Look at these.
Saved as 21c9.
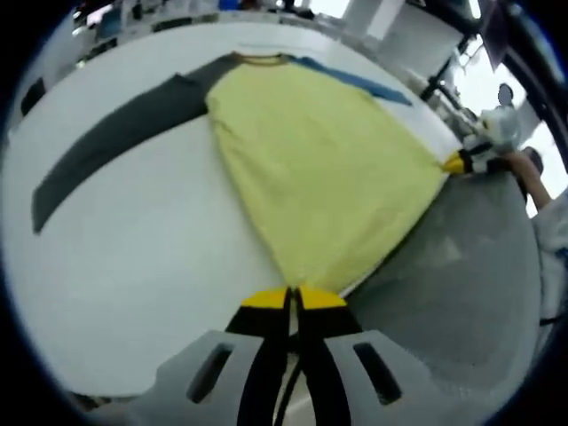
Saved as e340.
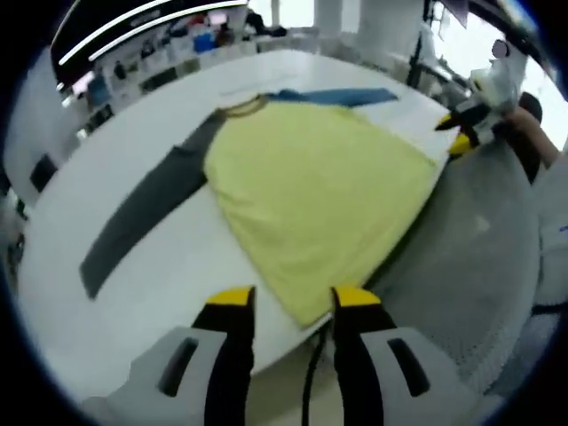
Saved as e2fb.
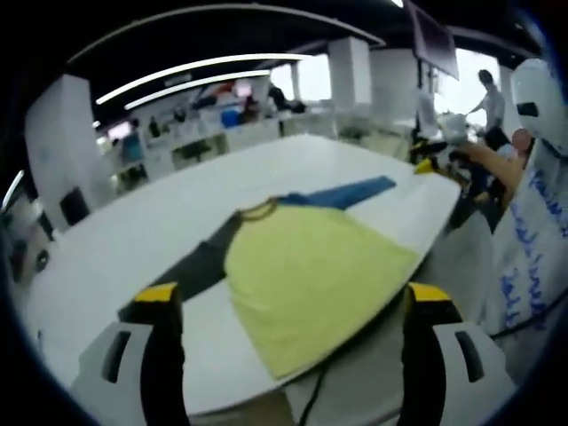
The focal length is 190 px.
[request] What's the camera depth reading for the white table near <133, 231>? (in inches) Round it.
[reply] 21 in
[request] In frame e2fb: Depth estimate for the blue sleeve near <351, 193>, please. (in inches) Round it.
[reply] 24 in
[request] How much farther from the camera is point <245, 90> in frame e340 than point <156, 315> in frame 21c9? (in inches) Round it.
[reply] 16 in
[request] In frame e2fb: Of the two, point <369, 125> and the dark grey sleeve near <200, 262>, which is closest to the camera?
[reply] the dark grey sleeve near <200, 262>
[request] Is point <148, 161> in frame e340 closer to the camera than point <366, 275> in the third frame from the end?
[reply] no
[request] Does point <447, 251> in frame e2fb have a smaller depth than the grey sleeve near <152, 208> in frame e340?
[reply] no
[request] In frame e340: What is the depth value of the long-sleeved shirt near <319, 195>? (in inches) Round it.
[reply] 10 in
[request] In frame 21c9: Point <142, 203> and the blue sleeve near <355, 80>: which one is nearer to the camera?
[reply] point <142, 203>
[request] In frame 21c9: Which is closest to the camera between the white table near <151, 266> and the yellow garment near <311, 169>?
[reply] the white table
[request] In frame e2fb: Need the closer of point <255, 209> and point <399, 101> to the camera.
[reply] point <255, 209>
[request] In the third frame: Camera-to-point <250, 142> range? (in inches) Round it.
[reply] 98 in
